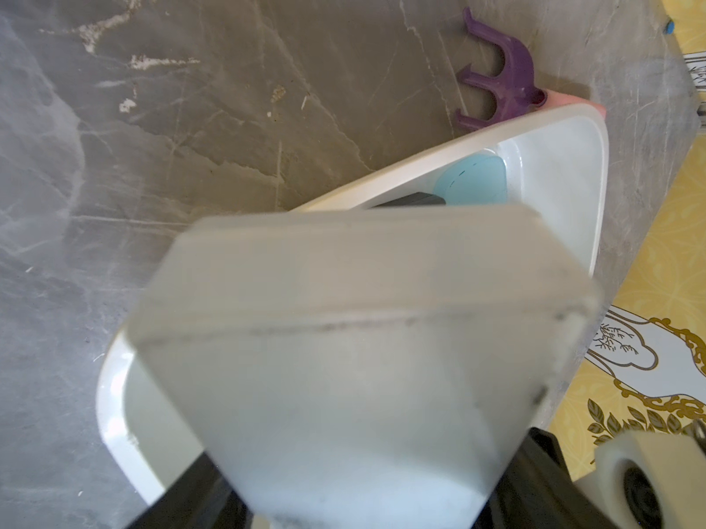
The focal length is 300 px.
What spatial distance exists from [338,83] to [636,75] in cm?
40.5

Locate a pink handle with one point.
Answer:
(565, 99)

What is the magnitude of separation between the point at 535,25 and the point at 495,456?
326 millimetres

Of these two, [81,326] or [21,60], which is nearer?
[21,60]

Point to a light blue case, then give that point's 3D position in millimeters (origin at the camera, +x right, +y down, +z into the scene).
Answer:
(475, 176), at (103, -69, 241)

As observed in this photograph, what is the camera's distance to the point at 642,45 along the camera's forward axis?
326 mm

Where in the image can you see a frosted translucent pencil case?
[354,343]

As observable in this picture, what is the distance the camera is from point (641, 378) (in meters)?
0.552

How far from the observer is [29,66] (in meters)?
0.133

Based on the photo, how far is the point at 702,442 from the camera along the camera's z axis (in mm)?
93

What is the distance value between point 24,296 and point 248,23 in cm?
17.7

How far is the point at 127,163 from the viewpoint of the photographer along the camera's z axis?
6.26 inches

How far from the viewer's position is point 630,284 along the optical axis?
57.6cm

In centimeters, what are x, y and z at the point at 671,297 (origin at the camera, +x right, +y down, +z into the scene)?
(59.9, 5.9, 52.5)

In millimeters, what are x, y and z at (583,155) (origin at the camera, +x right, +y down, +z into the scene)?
(187, -83, 228)

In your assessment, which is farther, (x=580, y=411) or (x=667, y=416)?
(x=580, y=411)

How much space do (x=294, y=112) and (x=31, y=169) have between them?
130 millimetres

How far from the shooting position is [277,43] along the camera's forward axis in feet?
0.555

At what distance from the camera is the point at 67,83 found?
14.0 centimetres

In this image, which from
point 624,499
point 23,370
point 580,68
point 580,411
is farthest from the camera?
point 580,411
